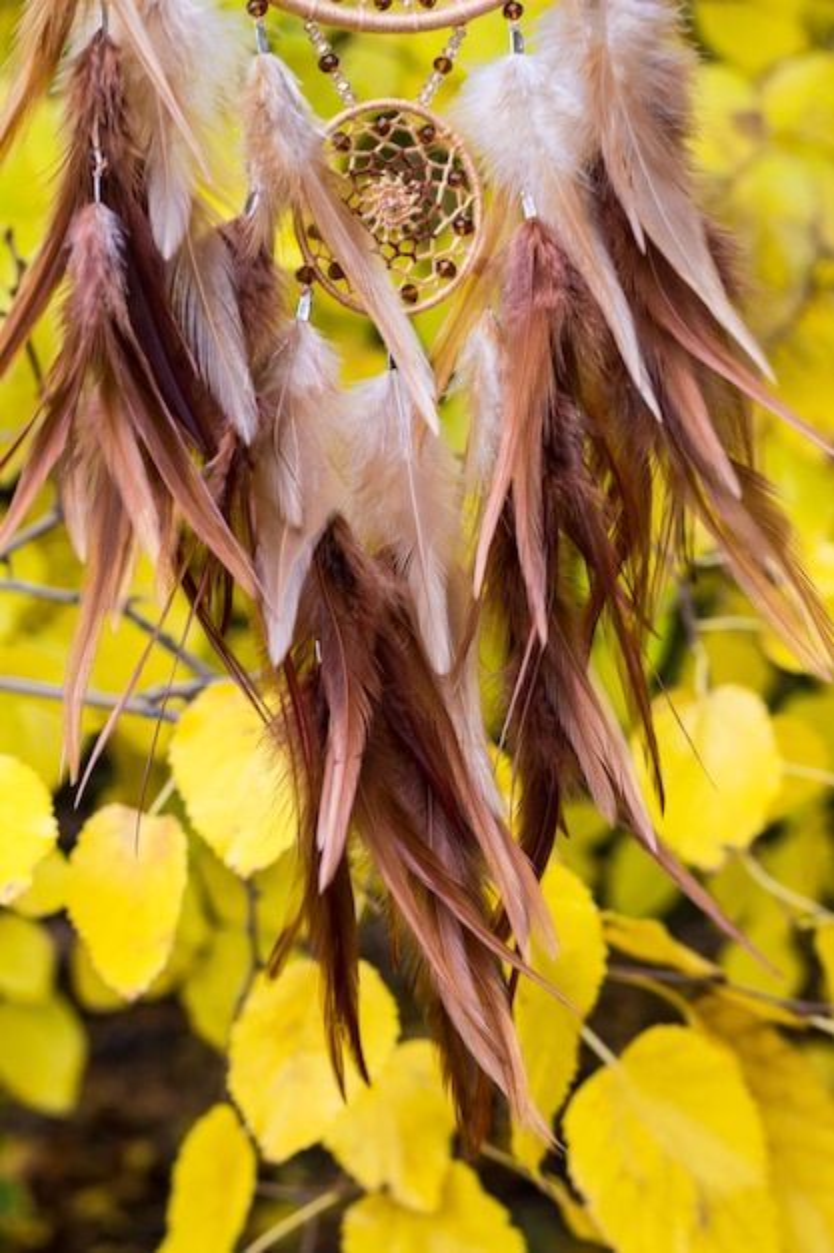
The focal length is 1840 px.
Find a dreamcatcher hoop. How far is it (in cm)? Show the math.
Location: (401, 201)
Opposite edges: (389, 99), (415, 313)
Apparent size = √((415 − 389)² + (313 − 99)²) = 216 px
Real size ≈ 5.4 cm
Depth = focal length × real size ÷ apparent size = 1840 × 5.4 ÷ 216 = 46.0 cm
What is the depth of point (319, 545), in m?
0.452
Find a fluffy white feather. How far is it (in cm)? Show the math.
Location: (319, 197)
Opposite edges: (251, 69), (435, 429)
Apparent size = √((435 − 251)² + (429 − 69)²) = 404 px
Real size ≈ 9.6 cm
Depth = focal length × real size ÷ apparent size = 1840 × 9.6 ÷ 404 = 43.7 cm
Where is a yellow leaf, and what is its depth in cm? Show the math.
Location: (549, 1013)
Opposite edges: (529, 1165), (573, 873)
Apparent size = √((573 − 529)² + (1165 − 873)²) = 295 px
Real size ≈ 9.1 cm
Depth = focal length × real size ÷ apparent size = 1840 × 9.1 ÷ 295 = 56.8 cm
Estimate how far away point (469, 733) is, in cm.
46.6
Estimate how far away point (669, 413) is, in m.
0.464
